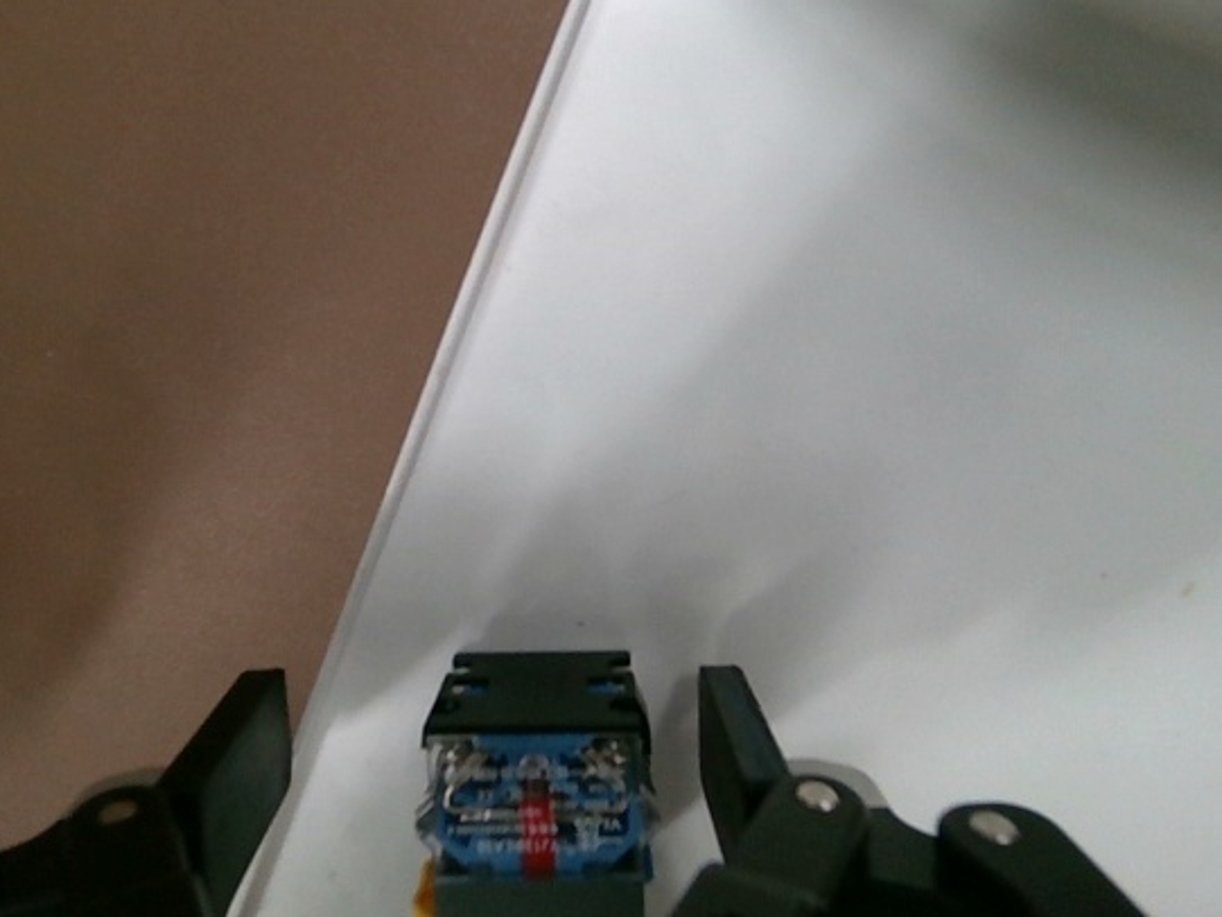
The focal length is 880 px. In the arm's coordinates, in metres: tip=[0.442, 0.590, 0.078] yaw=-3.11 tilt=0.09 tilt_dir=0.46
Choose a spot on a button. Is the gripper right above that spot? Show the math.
Button: at (538, 834)
Spot straight below the gripper: (492, 696)
Gap right in the picture ≈ 0.011 m
Gap up in the picture ≈ -0.013 m
Picture right, in the arm's axes = (cos(yaw), sin(yaw)) = (cos(-3.11), sin(-3.11)) = (-1.000, -0.032)
Picture up, in the arm's axes = (-sin(yaw), cos(yaw)) = (0.032, -1.000)
Move = gap right × picture right + gap up × picture up = 0.011 × (-1.000, -0.032) + (-0.013) × (0.032, -1.000) = (-0.011, 0.013) m
Target = tip + move = (0.442, 0.590) + (-0.011, 0.013) = (0.431, 0.603) m
Length of the move = √((-0.011)² + 0.013²) = 0.017 m
Lined up (within 0.02 m)? 0.017 < 0.02, so yes
